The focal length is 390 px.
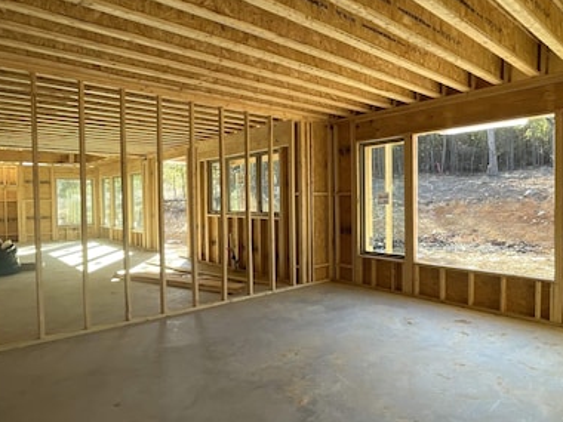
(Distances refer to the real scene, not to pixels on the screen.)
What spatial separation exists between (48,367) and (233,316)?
6.35 ft

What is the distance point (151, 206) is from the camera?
40.1 ft

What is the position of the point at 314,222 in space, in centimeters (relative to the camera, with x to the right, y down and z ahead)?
(63, 21, 670)

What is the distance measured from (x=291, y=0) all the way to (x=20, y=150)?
11795 mm

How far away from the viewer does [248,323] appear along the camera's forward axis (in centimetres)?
468

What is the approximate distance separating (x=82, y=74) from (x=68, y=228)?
1248cm

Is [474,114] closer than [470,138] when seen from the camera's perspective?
Yes

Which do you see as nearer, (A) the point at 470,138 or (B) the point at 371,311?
(B) the point at 371,311

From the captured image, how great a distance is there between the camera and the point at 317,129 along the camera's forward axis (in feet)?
21.9

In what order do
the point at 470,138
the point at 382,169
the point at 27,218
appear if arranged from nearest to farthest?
the point at 382,169
the point at 470,138
the point at 27,218

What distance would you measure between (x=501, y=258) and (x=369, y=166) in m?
2.76

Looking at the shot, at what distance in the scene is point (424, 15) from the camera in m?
3.16

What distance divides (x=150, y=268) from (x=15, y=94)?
4200 mm

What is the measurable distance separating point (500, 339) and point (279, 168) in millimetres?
4626

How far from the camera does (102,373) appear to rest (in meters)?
3.51

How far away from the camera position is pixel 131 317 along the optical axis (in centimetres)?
502

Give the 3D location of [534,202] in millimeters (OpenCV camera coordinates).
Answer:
(5862, -203, 8253)

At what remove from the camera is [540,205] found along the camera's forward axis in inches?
315

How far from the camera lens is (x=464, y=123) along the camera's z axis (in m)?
4.85

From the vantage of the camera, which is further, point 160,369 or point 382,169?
point 382,169

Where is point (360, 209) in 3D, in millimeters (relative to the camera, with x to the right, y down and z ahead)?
(1358, -23, 6329)

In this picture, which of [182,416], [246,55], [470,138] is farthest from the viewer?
[470,138]

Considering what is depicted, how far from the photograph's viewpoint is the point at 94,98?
5571 mm
